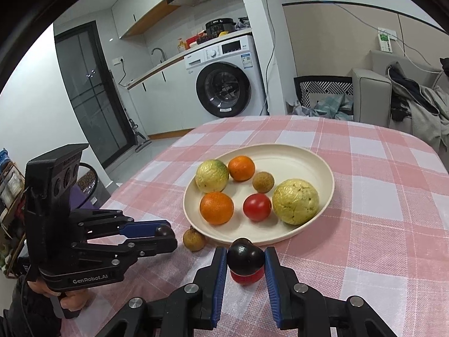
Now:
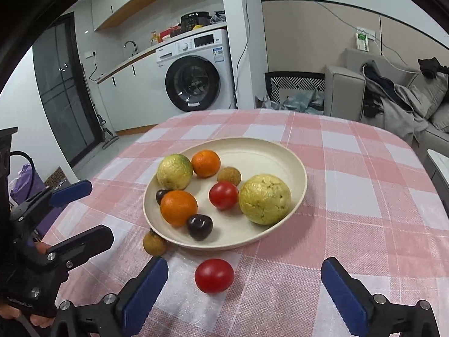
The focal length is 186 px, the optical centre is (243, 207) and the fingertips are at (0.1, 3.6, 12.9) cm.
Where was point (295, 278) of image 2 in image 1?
[320, 274]
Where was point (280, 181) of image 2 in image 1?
[310, 185]
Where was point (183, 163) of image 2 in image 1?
[219, 168]
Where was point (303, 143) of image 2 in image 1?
[332, 149]
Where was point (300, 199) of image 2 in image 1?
[327, 202]
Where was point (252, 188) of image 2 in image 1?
[284, 191]
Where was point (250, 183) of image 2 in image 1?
[283, 187]
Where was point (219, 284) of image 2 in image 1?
[252, 276]
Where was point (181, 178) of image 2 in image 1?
[217, 181]
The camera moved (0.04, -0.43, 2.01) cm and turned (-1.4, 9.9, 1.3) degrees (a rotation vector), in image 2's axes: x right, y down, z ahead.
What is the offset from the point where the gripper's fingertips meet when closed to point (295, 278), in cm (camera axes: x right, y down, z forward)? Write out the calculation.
Same point in image 1: (320, 274)
Lens distortion: too large to triangulate
Depth by eye ≈ 15.2 cm
Right of the camera ≈ 4.6 cm
Down from the camera ≈ 6.3 cm
From the fingertips = (right, down, depth) − fingertips = (4.6, 6.3, 15.2) − (0.1, 3.6, 12.9) = (4.5, 2.7, 2.3) cm
Would closing now pinch that exact spot? no
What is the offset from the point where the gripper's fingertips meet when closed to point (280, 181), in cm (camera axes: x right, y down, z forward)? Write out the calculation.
Same point in image 1: (310, 185)
Lens distortion: small
Corrected for the turn = (310, 185) rotated by (1.4, -9.9, -1.3) degrees = (275, 180)
Shift in x = 275 − 280 = -5 px, too small to triangulate
Depth by eye ≈ 16.9 cm
Right of the camera = (x − centre x) × depth ÷ focal length = (280 − 243) × 16.9 ÷ 186 = 3.4 cm
Down from the camera = (y − centre y) × depth ÷ focal length = (181 − 207) × 16.9 ÷ 186 = -2.4 cm
From the fingertips = (right, down, depth) − fingertips = (3.4, -2.4, 16.9) − (0.1, 3.6, 12.9) = (3.3, -6.0, 4.0) cm
Would closing now pinch that exact spot? no
